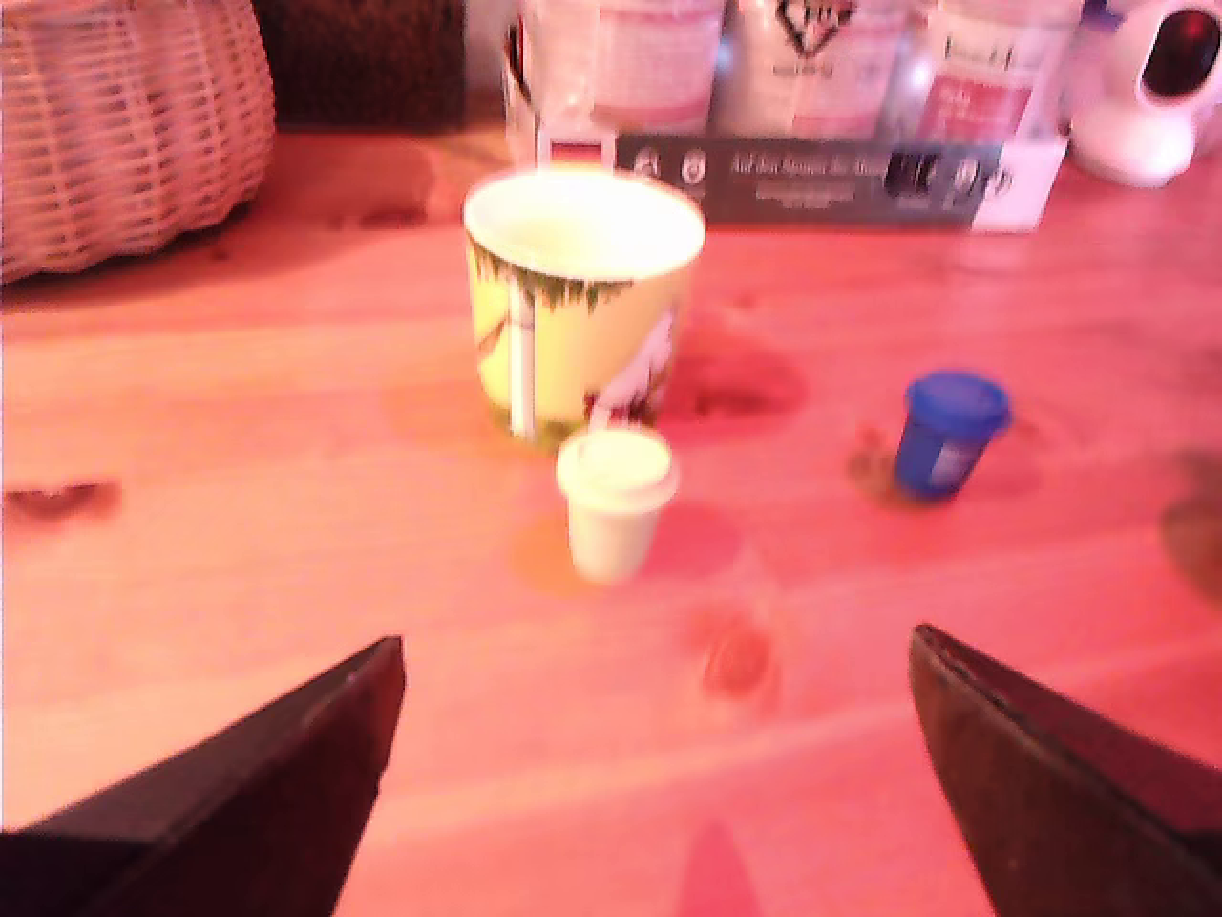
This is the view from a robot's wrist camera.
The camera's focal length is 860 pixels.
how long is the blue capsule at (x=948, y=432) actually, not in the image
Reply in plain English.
Around 48 millimeters, longest side.
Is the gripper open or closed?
The gripper is open.
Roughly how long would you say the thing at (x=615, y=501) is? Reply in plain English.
Best guess, 46 millimeters.
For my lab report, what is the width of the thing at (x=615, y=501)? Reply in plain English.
I'd put it at 32 millimeters.
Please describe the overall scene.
A wooden surface under reddish lighting holds a patterned yellow cup, a small pale lidded container and a small blue one. Behind them are a woven basket, a box holding several labelled containers, and a white device with a dark rounded front. Two dark gripper fingers extend into view from the lower corners.
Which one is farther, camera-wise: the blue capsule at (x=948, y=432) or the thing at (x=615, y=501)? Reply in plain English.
Farther: the blue capsule
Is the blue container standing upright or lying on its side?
It is standing upright.
